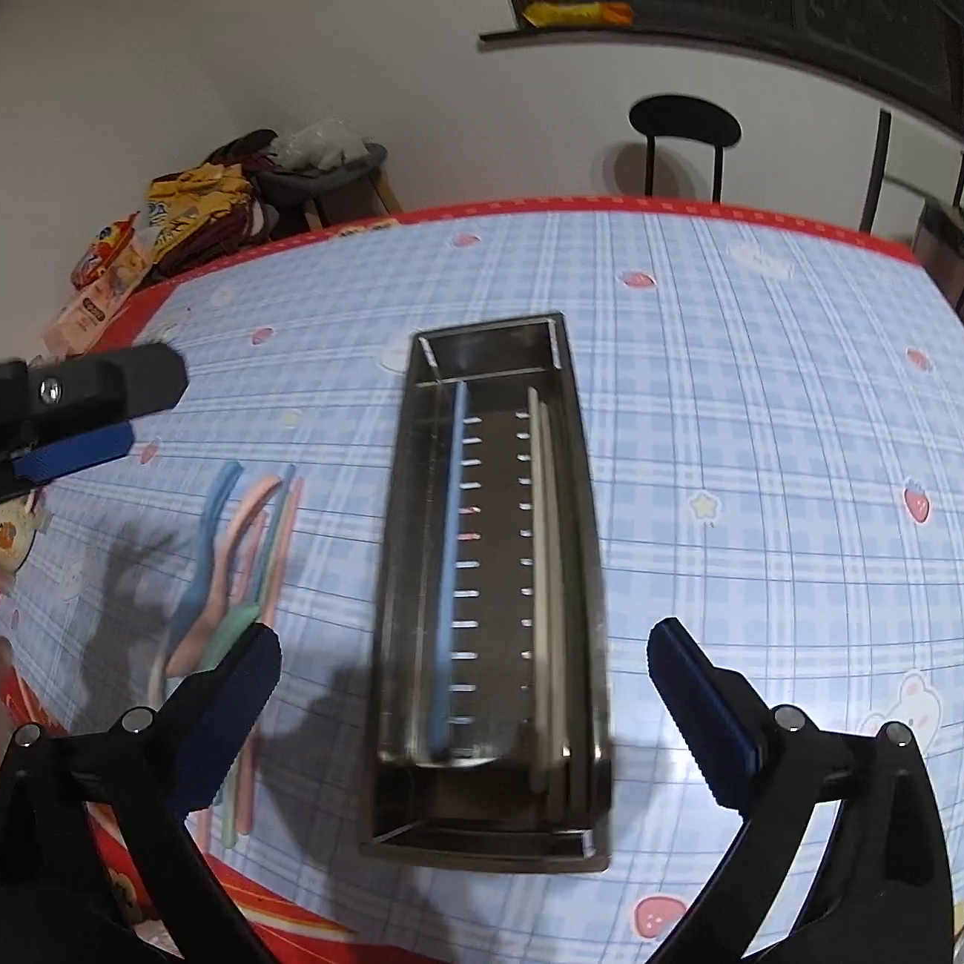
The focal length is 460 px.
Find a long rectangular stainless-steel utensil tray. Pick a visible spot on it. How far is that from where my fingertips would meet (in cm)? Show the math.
Where the fingertips would meet: pixel (464, 619), depth ≈ 12.9 cm
Long rectangular stainless-steel utensil tray: pixel (486, 741), depth ≈ 18.7 cm
Ahead = object depth - fingertip depth = 18.7 - 12.9 = 5.8 cm
Right of the fingertips ≈ 1.0 cm
Down from the fingertips ≈ 7.7 cm
Straight-line distance = √(ahead² + right² + down²) = √(5.8² + 1.0² + 7.7²) = 9.7 cm
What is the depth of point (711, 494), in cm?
22.3
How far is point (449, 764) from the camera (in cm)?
18.5
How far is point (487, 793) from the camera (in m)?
0.17
